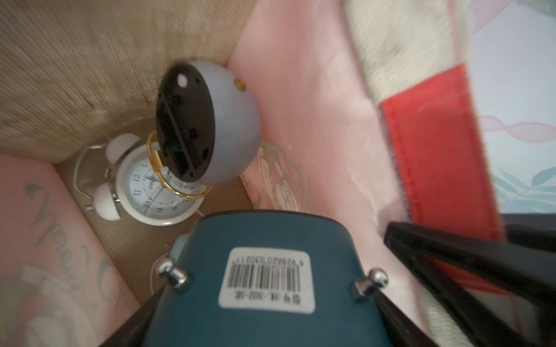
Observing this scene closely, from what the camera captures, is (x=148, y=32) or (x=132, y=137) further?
(x=132, y=137)

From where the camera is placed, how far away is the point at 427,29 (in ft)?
0.23

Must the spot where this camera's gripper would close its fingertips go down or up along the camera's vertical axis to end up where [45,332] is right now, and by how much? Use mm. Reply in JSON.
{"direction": "down", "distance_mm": 29}

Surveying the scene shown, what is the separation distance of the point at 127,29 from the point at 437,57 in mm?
139

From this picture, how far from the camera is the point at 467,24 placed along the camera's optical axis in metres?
0.07

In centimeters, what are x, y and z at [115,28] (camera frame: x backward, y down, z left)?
(-9.4, -6.7, 7.7)

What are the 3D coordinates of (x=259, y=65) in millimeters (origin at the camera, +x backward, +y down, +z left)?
(-132, -70, 10)

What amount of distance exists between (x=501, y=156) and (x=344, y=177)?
400mm

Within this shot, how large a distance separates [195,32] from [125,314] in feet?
0.74

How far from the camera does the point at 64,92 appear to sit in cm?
11.3

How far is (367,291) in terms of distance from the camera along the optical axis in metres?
0.07

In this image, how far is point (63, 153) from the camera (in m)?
0.17

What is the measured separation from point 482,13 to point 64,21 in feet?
1.37

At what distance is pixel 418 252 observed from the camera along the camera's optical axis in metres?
0.09

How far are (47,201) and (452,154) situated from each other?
0.854ft

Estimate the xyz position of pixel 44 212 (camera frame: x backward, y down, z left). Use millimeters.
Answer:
(-144, 25, 170)

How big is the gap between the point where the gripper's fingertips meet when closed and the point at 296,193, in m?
0.07

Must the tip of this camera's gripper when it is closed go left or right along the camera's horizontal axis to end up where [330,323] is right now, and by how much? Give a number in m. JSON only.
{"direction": "right", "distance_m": 0.017}

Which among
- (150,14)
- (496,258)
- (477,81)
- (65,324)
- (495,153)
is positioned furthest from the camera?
(495,153)

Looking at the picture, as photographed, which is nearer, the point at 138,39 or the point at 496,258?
the point at 496,258

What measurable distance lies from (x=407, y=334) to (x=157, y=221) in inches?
7.57

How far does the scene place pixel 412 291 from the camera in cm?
10.5

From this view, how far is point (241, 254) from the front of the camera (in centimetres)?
6.8

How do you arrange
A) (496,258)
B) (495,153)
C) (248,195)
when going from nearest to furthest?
(496,258) < (248,195) < (495,153)

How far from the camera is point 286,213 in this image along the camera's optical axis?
7.8 cm

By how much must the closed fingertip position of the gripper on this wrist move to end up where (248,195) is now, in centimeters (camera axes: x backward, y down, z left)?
(-16.8, -2.6, 3.5)

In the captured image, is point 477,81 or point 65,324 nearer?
point 65,324
